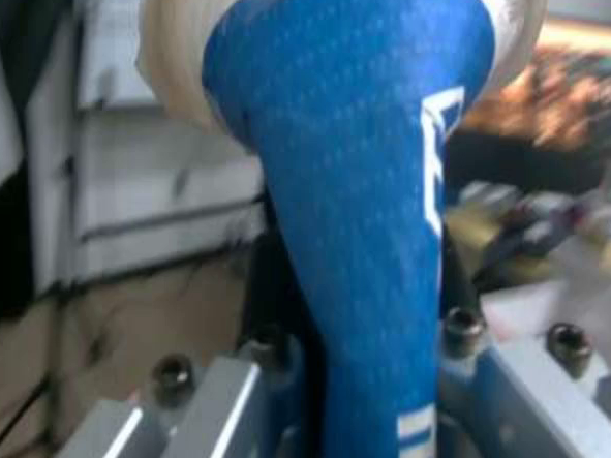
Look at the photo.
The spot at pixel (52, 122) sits 221.4 cm from the camera.
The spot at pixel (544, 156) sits 138.2 cm from the camera.
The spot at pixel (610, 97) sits 125.6 cm from the camera.
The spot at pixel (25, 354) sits 209.1 cm from the camera.
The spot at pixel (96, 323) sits 234.8 cm from the camera.
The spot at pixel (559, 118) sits 134.0 cm from the camera.
